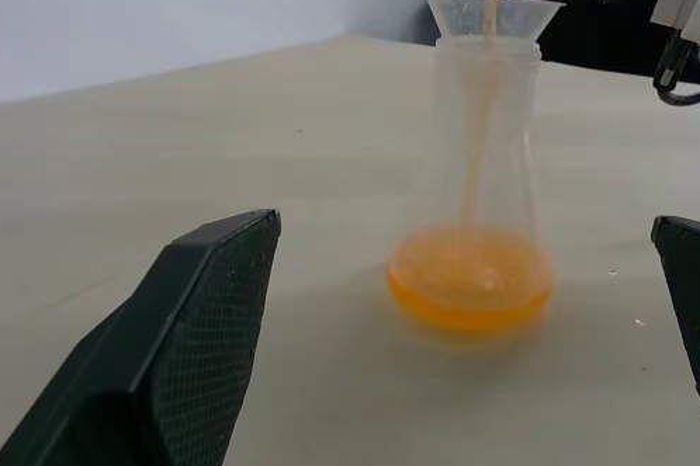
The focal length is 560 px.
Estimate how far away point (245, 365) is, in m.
0.083
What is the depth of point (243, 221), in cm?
8.9
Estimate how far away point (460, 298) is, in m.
0.262
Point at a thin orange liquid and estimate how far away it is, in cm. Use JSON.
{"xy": [470, 288], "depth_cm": 26.9}
